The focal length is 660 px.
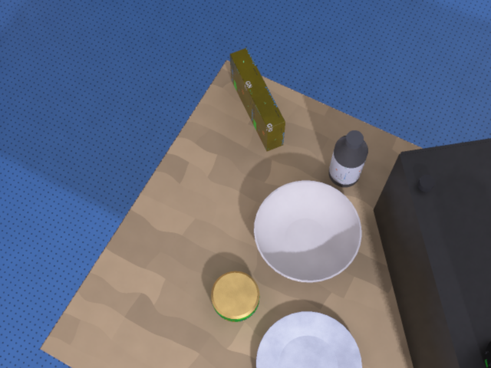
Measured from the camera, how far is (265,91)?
123.5 centimetres

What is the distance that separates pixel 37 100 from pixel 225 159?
114.7 centimetres

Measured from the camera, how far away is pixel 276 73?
2230 mm

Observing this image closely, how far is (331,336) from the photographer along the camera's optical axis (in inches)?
44.94

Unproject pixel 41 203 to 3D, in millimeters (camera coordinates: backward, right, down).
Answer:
(-2054, -636, 61)

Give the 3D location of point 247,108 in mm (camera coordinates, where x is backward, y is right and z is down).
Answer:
(-1310, 4, -150)

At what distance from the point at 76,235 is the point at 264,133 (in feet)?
3.203

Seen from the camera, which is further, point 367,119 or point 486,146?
point 367,119

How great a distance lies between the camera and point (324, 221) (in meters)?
1.230

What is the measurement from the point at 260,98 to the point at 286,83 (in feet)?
3.305

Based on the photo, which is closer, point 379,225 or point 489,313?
point 489,313

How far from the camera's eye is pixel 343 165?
117.8 centimetres

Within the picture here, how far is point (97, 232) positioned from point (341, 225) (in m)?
1.019

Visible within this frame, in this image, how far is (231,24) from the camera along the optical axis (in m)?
2.311

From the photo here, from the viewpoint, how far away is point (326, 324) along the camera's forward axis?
114.4 cm

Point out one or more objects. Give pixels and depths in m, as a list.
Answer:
- box (257, 100): 1.228 m
- bowl (308, 231): 1.224 m

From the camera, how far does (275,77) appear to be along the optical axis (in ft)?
7.295

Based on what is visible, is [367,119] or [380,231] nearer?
[380,231]
